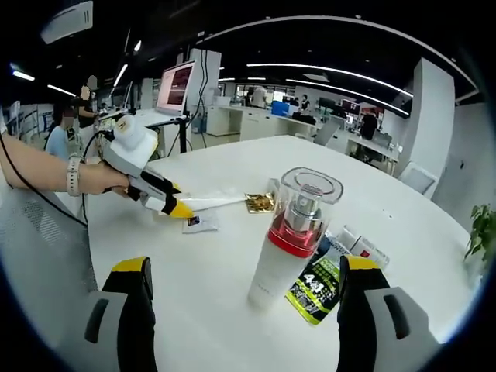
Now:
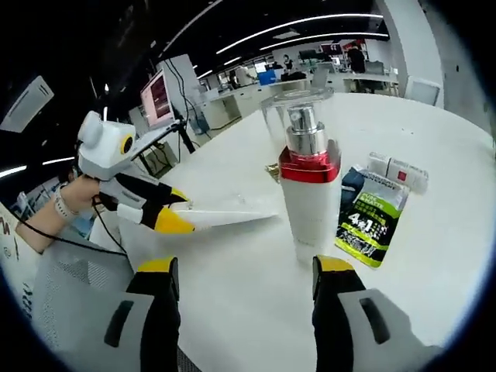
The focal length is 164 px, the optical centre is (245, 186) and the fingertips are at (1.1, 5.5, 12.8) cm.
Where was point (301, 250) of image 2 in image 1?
[256, 292]
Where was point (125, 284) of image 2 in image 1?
[78, 254]
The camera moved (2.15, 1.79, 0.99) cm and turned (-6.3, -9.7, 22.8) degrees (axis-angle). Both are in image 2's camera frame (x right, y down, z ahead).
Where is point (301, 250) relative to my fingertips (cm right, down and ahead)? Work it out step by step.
Match in image 1: (256, 292)
Lens distortion: too large to triangulate
Depth ≈ 14.6 cm
Right of the camera ≈ 5.5 cm
Down from the camera ≈ 6.3 cm
From the fingertips = (right, down, depth) − fingertips = (5.5, 6.3, 14.6) − (1.1, 5.5, 12.8) = (4.4, 0.8, 1.8) cm
Would the fingertips close on that exact spot? no
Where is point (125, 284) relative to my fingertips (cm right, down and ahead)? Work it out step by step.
Match in image 1: (78, 254)
Lens distortion: too large to triangulate
Depth ≈ 19.2 cm
Right of the camera ≈ -21.4 cm
Down from the camera ≈ 17.5 cm
From the fingertips = (right, down, depth) − fingertips = (-21.4, 17.5, 19.2) − (1.1, 5.5, 12.8) = (-22.5, 12.0, 6.4) cm
Would the fingertips close on that exact spot? no
